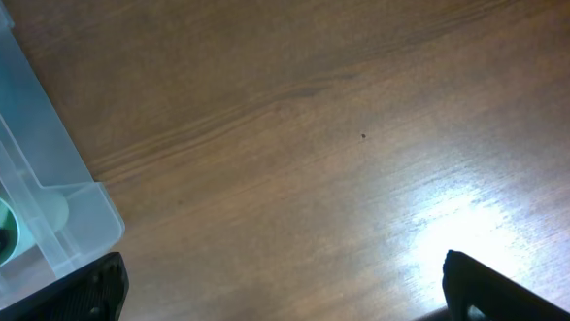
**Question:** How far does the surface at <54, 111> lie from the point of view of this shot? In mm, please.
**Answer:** Around 366 mm.

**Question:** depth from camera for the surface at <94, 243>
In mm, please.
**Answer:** Around 374 mm.

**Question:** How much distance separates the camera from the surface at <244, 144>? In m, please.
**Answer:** Around 0.372 m.

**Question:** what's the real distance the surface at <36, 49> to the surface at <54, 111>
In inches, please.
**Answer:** Around 3.0 in.

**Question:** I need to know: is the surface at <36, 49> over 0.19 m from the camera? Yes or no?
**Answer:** Yes.

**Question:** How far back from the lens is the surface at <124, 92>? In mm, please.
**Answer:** Around 365 mm.

